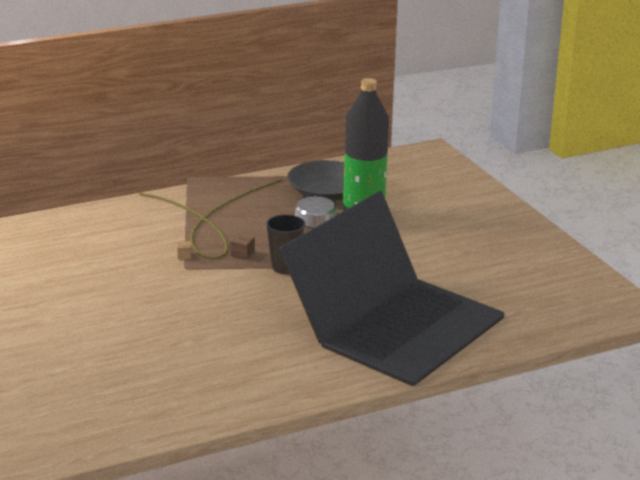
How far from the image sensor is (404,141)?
207.88 inches

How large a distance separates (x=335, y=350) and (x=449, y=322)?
23.0cm

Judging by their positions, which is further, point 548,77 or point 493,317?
point 548,77

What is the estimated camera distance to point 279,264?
2.800 m

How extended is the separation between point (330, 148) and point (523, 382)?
85.2 centimetres

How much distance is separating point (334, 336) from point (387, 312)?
0.131 metres

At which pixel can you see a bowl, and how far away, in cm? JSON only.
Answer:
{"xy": [319, 179], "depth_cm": 317.4}

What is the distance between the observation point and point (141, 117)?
3.346 m

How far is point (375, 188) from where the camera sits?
116.27 inches

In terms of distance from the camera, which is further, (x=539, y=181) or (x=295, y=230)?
(x=539, y=181)

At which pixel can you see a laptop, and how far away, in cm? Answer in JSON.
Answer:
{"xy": [379, 296], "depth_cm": 270.1}

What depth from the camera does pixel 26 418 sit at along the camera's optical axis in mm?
2371

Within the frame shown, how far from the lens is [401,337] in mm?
2591

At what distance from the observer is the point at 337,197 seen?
10.029ft

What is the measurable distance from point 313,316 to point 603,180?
266.3 cm

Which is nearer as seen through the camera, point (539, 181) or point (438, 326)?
point (438, 326)

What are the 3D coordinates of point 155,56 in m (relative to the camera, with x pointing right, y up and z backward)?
(-0.377, 0.420, -3.294)

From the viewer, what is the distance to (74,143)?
330.1 centimetres

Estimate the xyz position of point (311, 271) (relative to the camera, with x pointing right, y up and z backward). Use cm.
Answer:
(-1.5, -5.7, -258.9)
